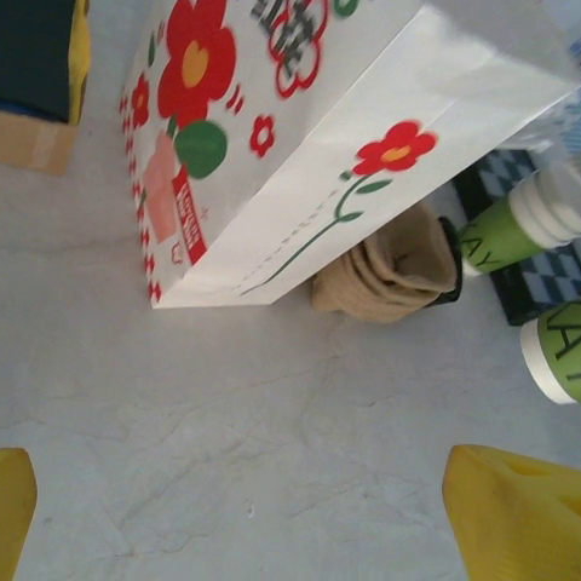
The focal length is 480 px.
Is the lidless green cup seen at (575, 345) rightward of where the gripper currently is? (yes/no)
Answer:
Yes.
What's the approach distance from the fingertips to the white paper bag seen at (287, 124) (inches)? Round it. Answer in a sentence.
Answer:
The forward distance from the fingertips along the gripper's axis to the white paper bag seen at (287, 124) is 6 in.
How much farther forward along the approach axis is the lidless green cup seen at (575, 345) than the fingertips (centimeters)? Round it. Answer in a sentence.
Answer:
The gripper's remaining advance to be level with the lidless green cup seen at (575, 345) is 19 cm.
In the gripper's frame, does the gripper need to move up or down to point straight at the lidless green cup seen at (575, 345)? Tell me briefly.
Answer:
Go down.
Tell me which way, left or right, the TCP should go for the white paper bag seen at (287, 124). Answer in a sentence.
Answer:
To line up with the white paper bag seen at (287, 124), the gripper must shift right.
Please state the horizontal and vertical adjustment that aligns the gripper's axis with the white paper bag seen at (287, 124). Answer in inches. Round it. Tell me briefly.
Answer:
You'd move 1 in to the right and 2 in up.
